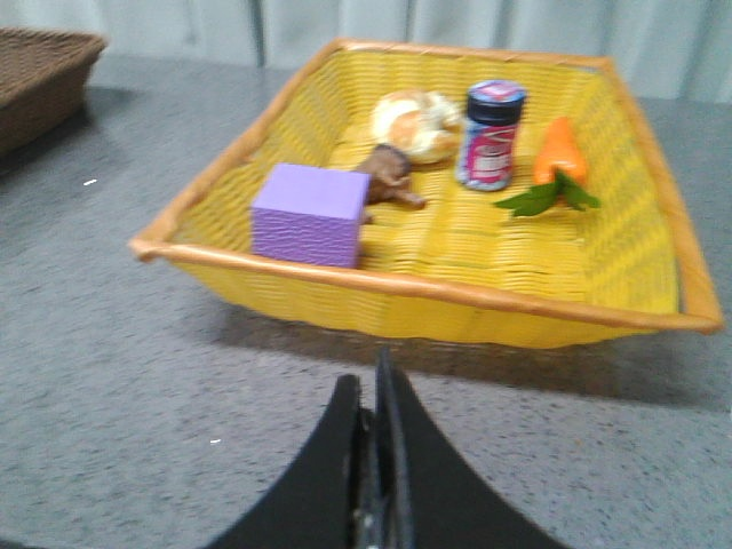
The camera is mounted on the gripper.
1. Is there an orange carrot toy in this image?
Yes.
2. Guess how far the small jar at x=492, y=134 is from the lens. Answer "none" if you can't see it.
The distance from the camera to the small jar at x=492, y=134 is 0.440 m.
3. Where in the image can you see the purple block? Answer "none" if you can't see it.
x=310, y=213
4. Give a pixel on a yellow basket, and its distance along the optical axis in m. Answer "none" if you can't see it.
x=378, y=287, 0.267 m
